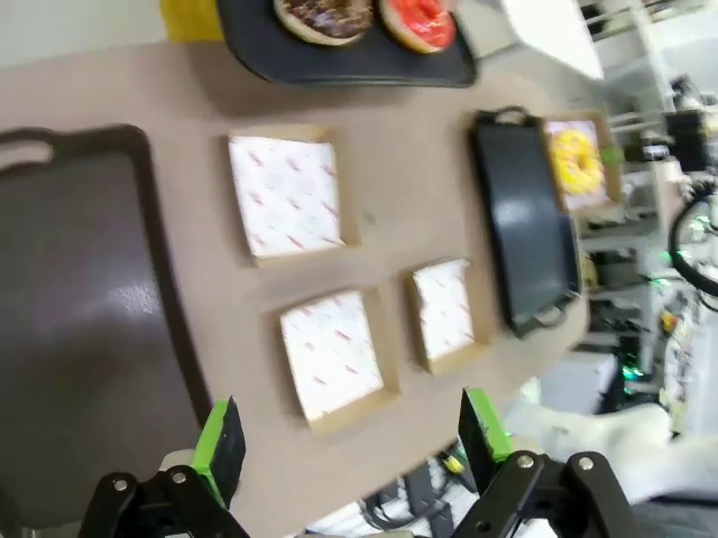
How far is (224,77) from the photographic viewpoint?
40.5 cm

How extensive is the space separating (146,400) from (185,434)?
0.180 feet

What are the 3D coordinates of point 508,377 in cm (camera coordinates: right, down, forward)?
(26.5, 18.2, 67.0)

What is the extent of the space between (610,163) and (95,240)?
0.665 meters

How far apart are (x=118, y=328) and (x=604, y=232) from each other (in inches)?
99.08

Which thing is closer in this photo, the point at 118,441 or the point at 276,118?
the point at 118,441

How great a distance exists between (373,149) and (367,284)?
0.176 m

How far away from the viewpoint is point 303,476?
1.459ft

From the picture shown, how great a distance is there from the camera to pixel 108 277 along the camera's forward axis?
33.4 centimetres

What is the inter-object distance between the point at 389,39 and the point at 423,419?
504mm

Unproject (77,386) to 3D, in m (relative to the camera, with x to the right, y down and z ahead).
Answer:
(-0.266, 0.106, 0.311)

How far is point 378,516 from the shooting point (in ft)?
2.191

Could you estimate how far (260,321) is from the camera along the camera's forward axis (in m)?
0.426

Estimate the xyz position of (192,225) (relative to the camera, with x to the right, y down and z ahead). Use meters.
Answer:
(-0.168, -0.049, 0.386)

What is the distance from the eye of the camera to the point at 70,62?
0.303 metres

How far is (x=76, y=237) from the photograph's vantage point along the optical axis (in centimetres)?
31.6

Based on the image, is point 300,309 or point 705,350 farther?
point 705,350

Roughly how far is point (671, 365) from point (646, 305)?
444 millimetres

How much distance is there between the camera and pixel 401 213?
21.21 inches

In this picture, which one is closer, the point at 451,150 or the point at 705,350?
the point at 451,150

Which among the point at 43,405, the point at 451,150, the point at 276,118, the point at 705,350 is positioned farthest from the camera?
the point at 705,350

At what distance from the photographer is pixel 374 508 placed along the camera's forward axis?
0.659 m

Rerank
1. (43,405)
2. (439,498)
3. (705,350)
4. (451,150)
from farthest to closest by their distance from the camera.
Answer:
(705,350)
(439,498)
(451,150)
(43,405)
